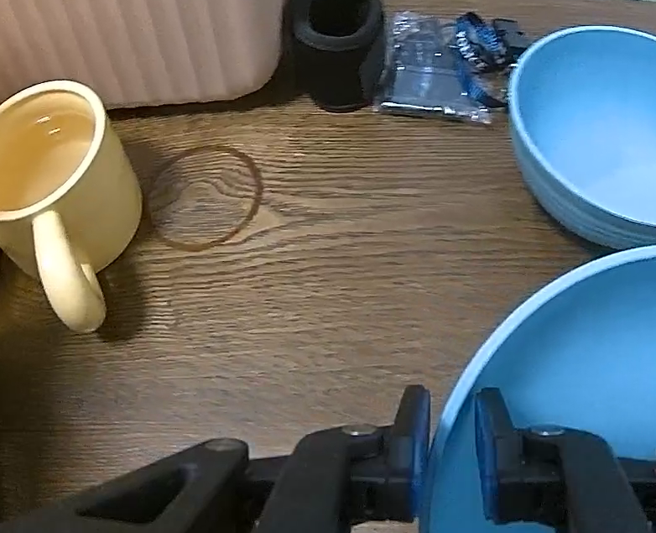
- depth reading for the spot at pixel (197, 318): 13 in
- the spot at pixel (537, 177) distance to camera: 12 in
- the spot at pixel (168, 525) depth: 3 in
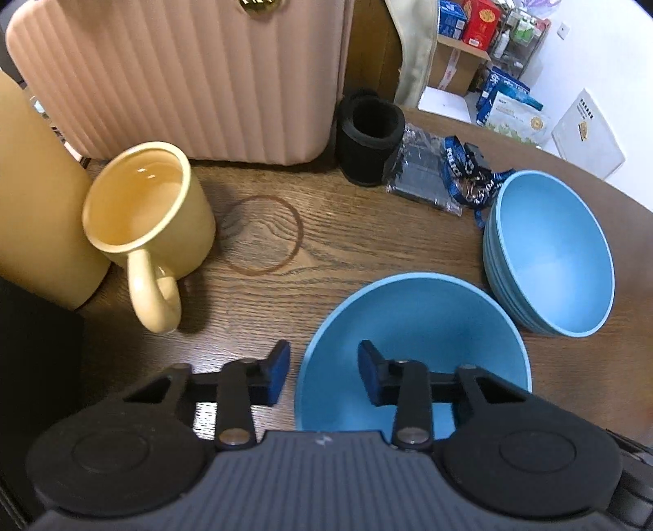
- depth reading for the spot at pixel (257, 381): 3 in
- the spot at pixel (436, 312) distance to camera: 7 in
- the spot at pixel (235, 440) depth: 2 in
